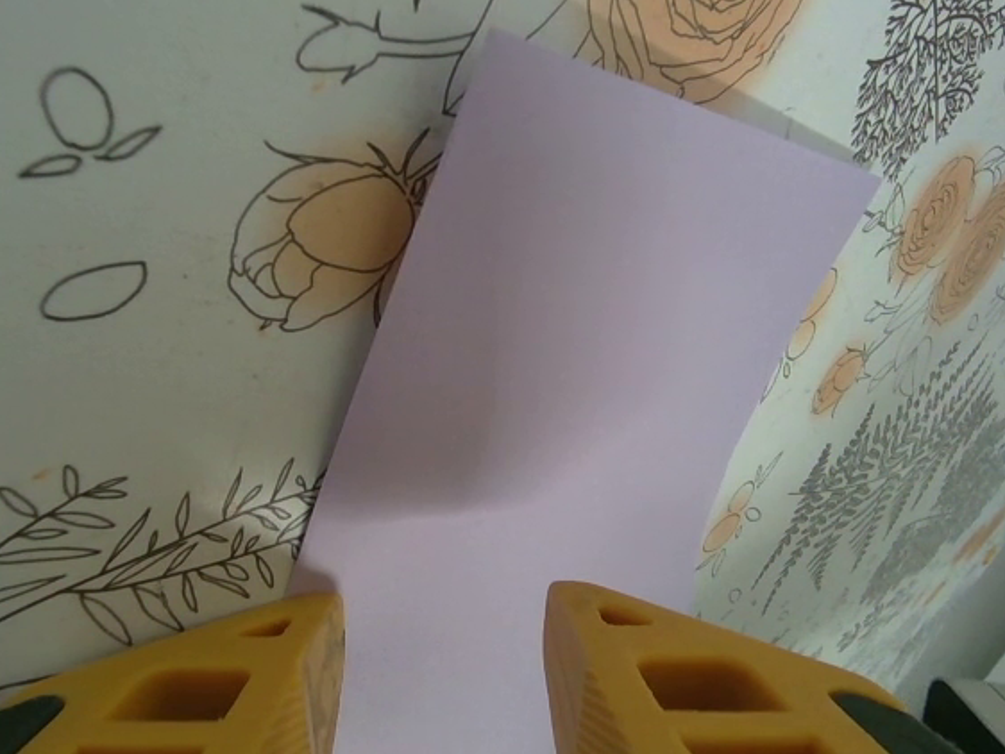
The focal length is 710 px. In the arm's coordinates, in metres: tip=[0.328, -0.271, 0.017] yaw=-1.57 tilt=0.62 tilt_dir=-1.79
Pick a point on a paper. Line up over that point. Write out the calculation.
Paper: at (578, 376)
Going straight down, the gripper lands at: (411, 584)
Offset right in the picture ≈ 0.028 m
Offset up in the picture ≈ 0.024 m
Picture right, in the arm's axes = (cos(yaw), sin(yaw)) = (cos(-1.57), sin(-1.57)) = (0.001, -1.000)
Picture up, in the arm's axes = (-sin(yaw), cos(yaw)) = (1.000, 0.001)
Move = offset right · picture right + offset up · picture up = 0.028 · (0.001, -1.000) + 0.024 · (1.000, 0.001) = (0.024, -0.028) m
Goal = tip + move = (0.328, -0.271) + (0.024, -0.028) = (0.352, -0.299) m
Distance to move = √(0.024² + (-0.028)²) = 0.037 m
Already lined up (within 0.02 m)? 0.037 ≥ 0.02, so no
